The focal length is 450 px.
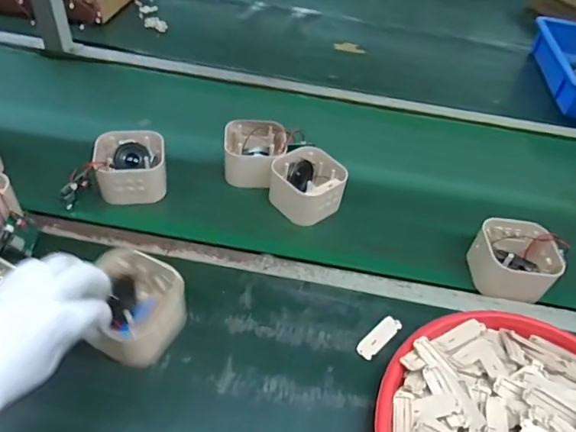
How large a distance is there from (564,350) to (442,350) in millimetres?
142

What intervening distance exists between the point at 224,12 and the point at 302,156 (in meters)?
0.590

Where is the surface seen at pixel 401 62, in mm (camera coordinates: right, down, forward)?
(248, -336, 988)

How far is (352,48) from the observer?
3.284 feet

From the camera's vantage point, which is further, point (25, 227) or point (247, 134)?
point (247, 134)

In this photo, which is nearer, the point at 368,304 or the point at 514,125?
the point at 368,304

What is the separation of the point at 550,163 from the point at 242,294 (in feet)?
1.885

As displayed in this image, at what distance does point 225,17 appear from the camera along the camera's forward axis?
1.033m

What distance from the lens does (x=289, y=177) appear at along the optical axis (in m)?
0.623

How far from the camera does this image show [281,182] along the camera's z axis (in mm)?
614

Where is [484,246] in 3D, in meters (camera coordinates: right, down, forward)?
(0.244, 0.038, 0.562)

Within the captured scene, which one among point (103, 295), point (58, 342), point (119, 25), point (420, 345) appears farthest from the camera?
point (119, 25)

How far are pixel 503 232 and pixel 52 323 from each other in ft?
1.708

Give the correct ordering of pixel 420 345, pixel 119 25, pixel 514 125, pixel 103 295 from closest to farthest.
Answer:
pixel 103 295 → pixel 420 345 → pixel 514 125 → pixel 119 25

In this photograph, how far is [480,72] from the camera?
1011 millimetres

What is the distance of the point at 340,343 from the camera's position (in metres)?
0.490

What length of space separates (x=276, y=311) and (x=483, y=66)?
0.834 m

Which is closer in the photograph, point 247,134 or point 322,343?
point 322,343

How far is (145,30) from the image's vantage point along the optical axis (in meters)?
0.951

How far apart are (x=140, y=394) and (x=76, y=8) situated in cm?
77.3

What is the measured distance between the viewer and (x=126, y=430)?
1.370 ft

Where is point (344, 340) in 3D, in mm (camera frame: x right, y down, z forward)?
(61, 135, 493)

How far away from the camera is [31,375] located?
0.342 metres
